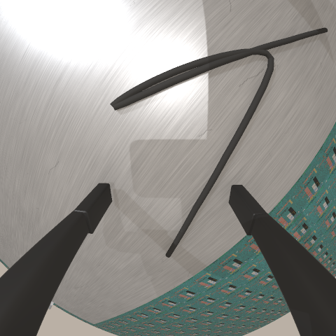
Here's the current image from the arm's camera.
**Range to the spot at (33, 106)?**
10 centimetres.

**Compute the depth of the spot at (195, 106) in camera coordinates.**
10 centimetres.

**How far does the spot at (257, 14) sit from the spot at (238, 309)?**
296 centimetres.

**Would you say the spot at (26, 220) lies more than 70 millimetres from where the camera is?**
Yes.

